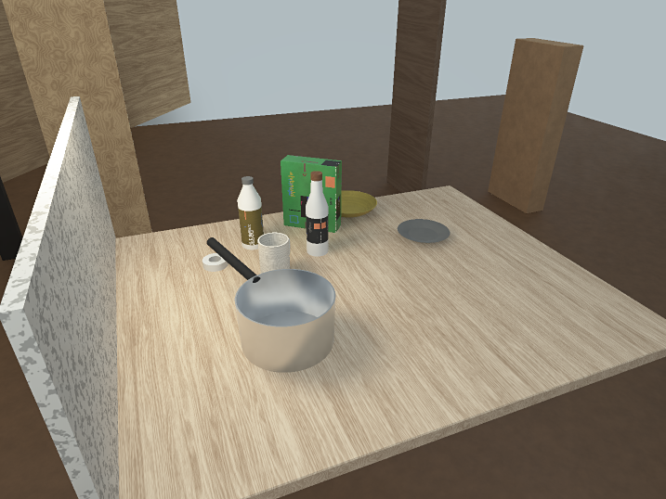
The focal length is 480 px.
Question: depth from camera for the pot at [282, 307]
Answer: 107.6 cm

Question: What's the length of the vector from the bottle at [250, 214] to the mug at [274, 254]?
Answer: 19.9 cm

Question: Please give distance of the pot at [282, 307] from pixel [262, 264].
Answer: 14.3 cm

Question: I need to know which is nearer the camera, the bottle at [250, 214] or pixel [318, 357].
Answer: Pixel [318, 357]

